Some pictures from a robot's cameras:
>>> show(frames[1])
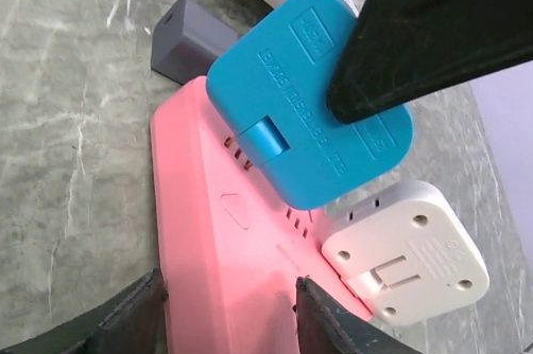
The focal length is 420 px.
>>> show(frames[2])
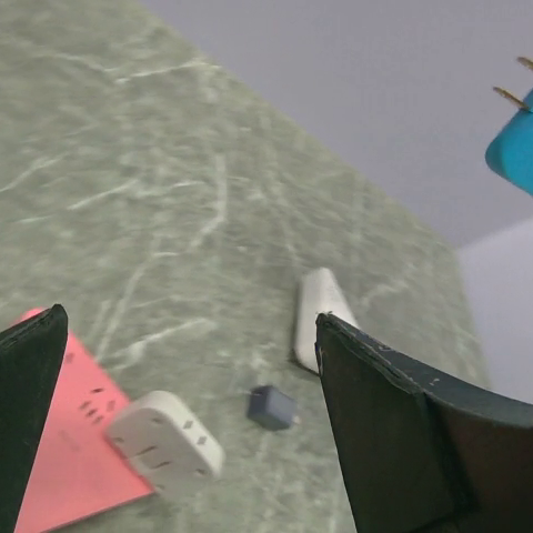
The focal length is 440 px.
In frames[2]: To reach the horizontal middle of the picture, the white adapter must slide right.
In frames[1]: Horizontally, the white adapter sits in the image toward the right.
